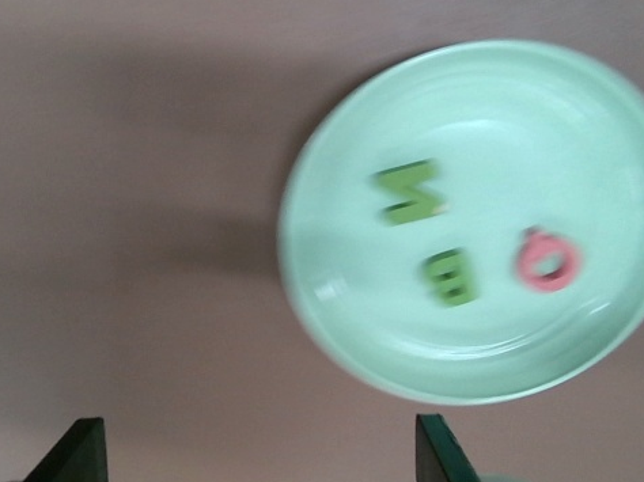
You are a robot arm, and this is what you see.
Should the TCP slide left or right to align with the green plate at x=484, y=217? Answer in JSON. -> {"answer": "right"}
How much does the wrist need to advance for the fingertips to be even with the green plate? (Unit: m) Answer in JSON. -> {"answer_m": 0.127}
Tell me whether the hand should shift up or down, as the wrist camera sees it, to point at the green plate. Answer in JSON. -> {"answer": "up"}
